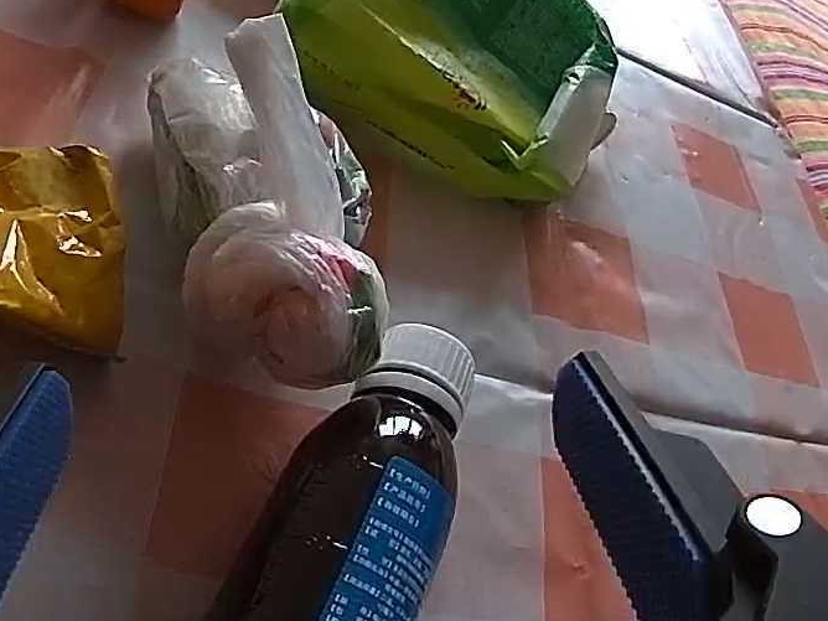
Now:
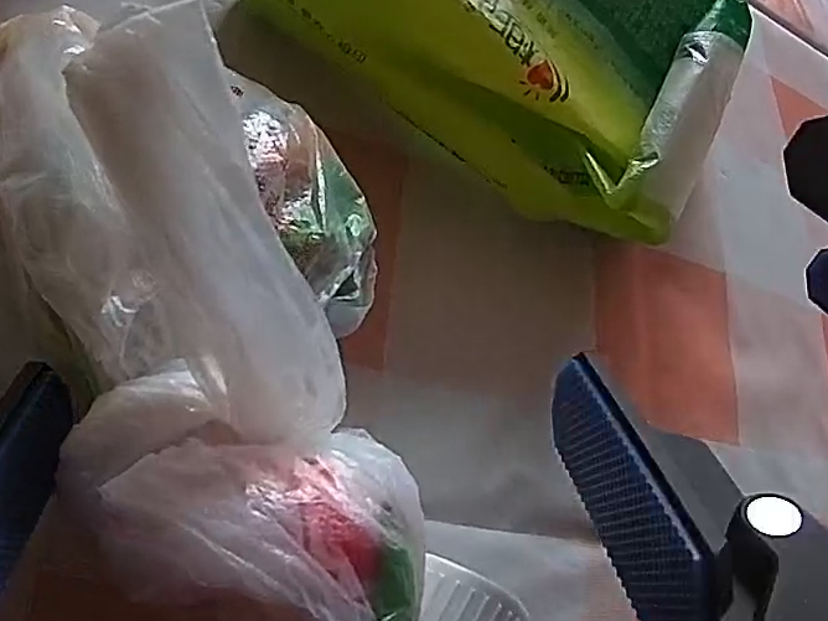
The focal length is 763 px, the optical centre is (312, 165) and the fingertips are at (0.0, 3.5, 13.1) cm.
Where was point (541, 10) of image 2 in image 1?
[467, 60]
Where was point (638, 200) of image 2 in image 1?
[537, 164]
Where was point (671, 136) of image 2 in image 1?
[556, 127]
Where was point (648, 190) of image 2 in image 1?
[545, 160]
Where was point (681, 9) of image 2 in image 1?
[566, 57]
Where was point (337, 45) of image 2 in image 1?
[343, 82]
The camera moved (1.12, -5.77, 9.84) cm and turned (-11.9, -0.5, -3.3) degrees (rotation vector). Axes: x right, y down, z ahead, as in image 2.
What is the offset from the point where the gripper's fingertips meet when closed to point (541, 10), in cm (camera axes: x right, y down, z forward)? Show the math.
Same point in image 1: (467, 60)
Lens distortion: small
Corrected for the turn = (467, 60) rotated by (11.9, 0.5, 3.3) degrees = (493, -99)
Shift in y = -99 - 10 = -109 px
Pixels from centre = -99 - 165 = -264 px
Depth = (focal length × move down - pixels from centre × move ahead) / shift = (763 × (-5.77) - (-264) × 9.84) / (-109) = (-4402.51 - (-2597.76)) / (-109) = -1804.75 / (-109) = 16.6 cm
Right of the camera ≈ 5.2 cm
Down from the camera ≈ -3.5 cm
Offset = (right, down, depth) - fingertips = (5.2, -3.5, 16.6) - (0.0, 3.5, 13.1) = (5.2, -7.0, 3.5) cm
Between the fingers? no
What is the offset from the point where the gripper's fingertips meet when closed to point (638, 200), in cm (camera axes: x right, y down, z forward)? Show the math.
Same point in image 1: (537, 164)
Lens distortion: large, but it mostly cancels out here
Corrected for the turn = (537, 164) rotated by (11.9, 0.5, 3.3) degrees = (553, 17)
Shift in y = 17 - 200 = -183 px
Pixels from centre = 17 - 165 = -148 px
Depth = (focal length × move down - pixels from centre × move ahead) / shift = (763 × (-5.77) - (-148) × 9.84) / (-183) = (-4402.51 - (-1456.32)) / (-183) = -2946.19 / (-183) = 16.1 cm
Right of the camera ≈ 7.4 cm
Down from the camera ≈ 0.8 cm
Offset = (right, down, depth) - fingertips = (7.4, 0.8, 16.1) - (0.0, 3.5, 13.1) = (7.4, -2.7, 3.0) cm
Between the fingers? no
